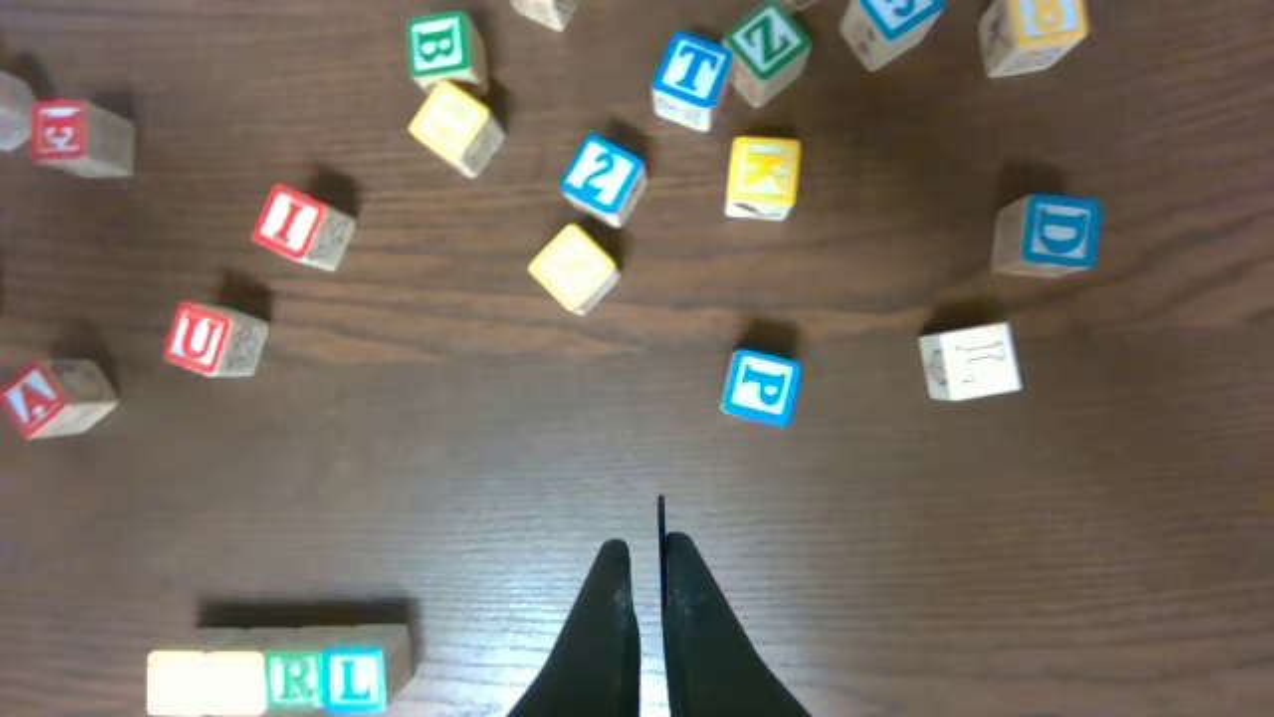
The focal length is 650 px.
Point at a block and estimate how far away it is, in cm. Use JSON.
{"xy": [1032, 30], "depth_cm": 28.8}
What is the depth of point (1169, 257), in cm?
30.8
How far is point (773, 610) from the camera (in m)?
0.318
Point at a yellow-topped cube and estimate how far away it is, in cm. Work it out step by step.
Location: (452, 126)
Edge pixels: (424, 105), (493, 152)
Size in pixels = √((493 − 424)² + (152 − 105)²) = 83 px
Actual size ≈ 3.9 cm
Depth = focal length × actual size / size in pixels = 650 × 3.9 / 83 = 30.5 cm
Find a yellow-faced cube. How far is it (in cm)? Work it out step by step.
Location: (763, 186)
Edge pixels: (759, 217), (766, 138)
Size in pixels = √((766 − 759)² + (217 − 138)²) = 79 px
Actual size ≈ 3.6 cm
Depth = focal length × actual size / size in pixels = 650 × 3.6 / 79 = 29.6 cm
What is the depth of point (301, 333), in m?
0.345
